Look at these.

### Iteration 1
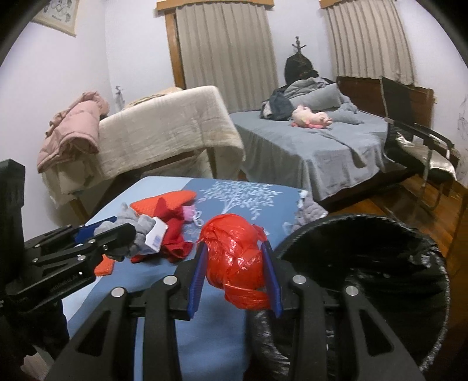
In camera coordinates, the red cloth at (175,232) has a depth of 12 in.

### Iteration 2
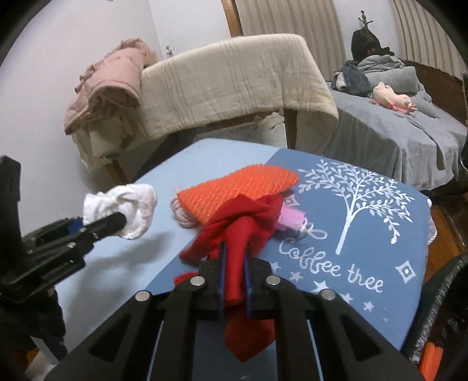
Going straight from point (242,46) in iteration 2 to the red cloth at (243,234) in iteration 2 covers 22 in.
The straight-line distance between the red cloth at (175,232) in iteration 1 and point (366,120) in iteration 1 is 75 in.
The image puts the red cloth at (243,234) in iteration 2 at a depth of 5 in.
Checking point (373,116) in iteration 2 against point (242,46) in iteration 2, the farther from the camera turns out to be point (373,116) in iteration 2.
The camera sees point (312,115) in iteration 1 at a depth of 42 in.
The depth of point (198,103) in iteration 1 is 26 in.
